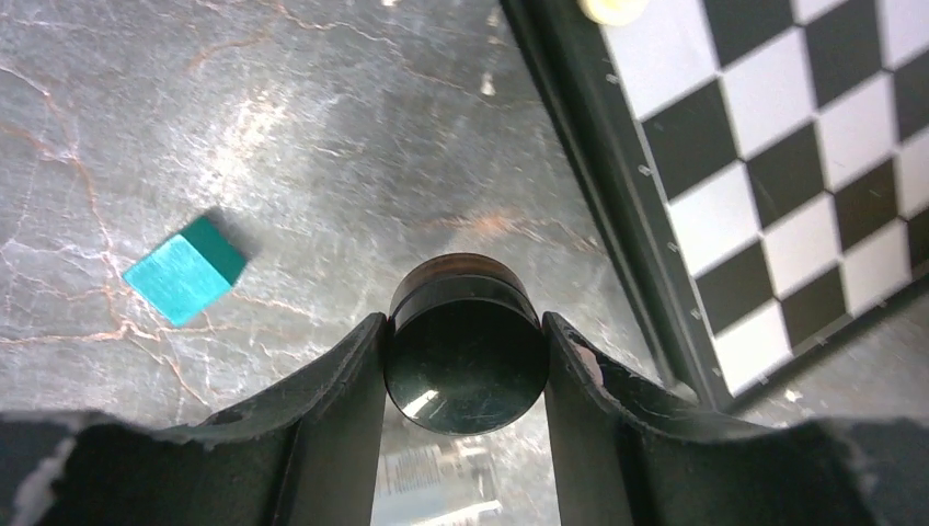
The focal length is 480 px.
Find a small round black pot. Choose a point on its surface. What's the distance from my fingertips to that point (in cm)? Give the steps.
Where the fingertips would meet: at (465, 323), depth: about 14.9 cm
Small round black pot: at (465, 374), depth: about 12.4 cm
Forward = object depth - fingertip depth = 12.4 - 14.9 = -2.5 cm
Right of the fingertips: about 0.0 cm
Down from the fingertips: about 1.0 cm
Straight-line distance = sqrt(forward^2 + right^2 + down^2) = sqrt((-2.5)^2 + 0.0^2 + 1.0^2) = 2.7 cm
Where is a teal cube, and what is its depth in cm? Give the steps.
Pixel: (184, 269)
Opposite edges: (167, 239), (216, 301)
Size in pixels = sqrt((216 - 167)^2 + (301 - 239)^2) = 79 px
Physical size: about 2.6 cm
Distance = focal length * physical size / size in pixels = 480 * 2.6 / 79 = 15.8 cm
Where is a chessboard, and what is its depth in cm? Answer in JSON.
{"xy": [789, 164], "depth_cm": 18.9}
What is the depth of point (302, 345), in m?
0.204
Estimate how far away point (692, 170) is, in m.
0.179
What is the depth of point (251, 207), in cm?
18.1
